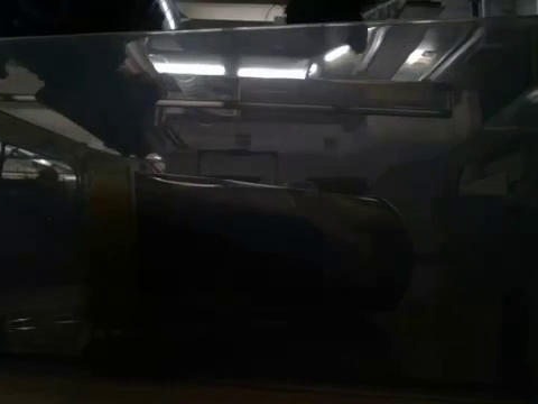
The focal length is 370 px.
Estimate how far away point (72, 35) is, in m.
0.286
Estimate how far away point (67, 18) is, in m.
0.286
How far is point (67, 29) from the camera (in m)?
0.287
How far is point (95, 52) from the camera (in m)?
0.318
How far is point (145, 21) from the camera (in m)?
0.307
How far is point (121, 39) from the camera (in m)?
0.324
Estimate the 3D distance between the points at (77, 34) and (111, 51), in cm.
3.8
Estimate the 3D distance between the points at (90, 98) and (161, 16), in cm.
10.2
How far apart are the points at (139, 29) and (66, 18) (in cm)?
5.5
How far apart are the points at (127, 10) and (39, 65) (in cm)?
7.7
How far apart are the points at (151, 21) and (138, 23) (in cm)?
1.1
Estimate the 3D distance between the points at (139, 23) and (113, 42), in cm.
3.4
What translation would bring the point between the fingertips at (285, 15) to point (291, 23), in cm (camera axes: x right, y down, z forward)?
0.7, 0.6, 0.5
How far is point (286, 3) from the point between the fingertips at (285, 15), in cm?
1.1
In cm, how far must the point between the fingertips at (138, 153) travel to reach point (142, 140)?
1.4
